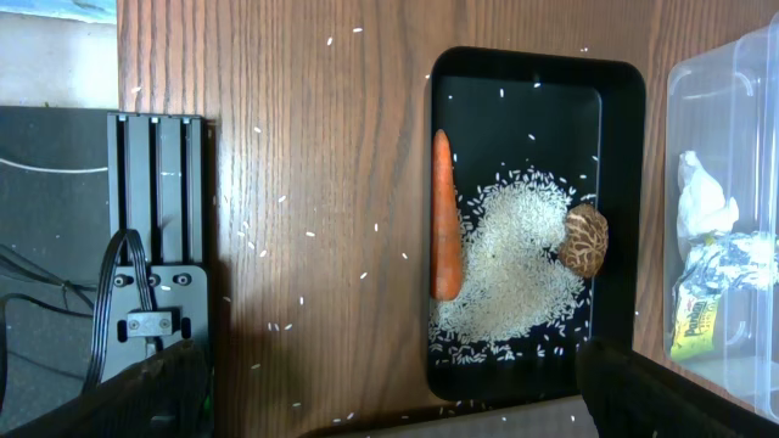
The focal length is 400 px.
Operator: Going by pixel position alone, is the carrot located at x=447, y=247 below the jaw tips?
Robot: No.
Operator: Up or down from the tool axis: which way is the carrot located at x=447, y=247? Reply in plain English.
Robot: You'd move down.
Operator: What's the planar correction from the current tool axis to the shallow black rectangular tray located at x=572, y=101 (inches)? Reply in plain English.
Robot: That's 6.3 in right and 0.5 in up.
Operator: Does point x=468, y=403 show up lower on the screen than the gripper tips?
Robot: Yes.
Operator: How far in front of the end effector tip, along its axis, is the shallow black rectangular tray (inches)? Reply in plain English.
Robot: 11.4 in more.
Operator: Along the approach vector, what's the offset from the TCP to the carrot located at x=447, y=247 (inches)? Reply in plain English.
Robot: Approx. 7.8 in.
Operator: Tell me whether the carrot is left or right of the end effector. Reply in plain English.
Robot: It's right for the carrot.
